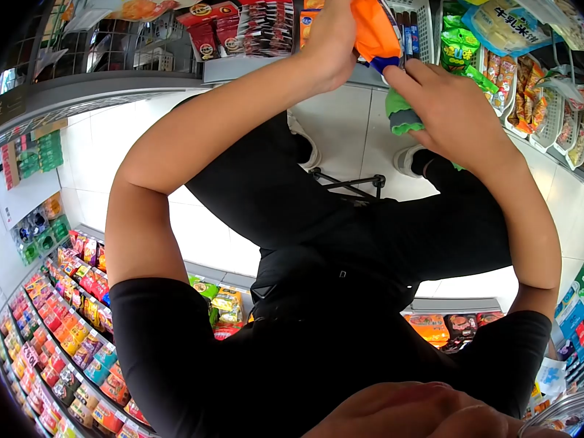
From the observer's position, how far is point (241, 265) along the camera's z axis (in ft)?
3.748

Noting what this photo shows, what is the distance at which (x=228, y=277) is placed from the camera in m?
1.040

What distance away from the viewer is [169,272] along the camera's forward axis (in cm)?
18.2

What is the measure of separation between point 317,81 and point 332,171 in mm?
567

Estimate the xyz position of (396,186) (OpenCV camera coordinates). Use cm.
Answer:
(34.7, -10.9, 68.5)

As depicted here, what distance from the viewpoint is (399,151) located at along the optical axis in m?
0.633

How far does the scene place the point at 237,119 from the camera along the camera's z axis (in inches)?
7.70

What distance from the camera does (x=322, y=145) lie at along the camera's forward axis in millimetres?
713

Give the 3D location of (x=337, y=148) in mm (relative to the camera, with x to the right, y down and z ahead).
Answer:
(146, -233, 703)

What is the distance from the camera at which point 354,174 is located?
729 millimetres

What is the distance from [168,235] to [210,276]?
2.917 ft

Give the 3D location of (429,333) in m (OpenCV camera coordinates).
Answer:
(0.569, 0.479, 0.717)

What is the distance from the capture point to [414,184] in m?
0.661

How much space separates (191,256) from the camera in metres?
1.143
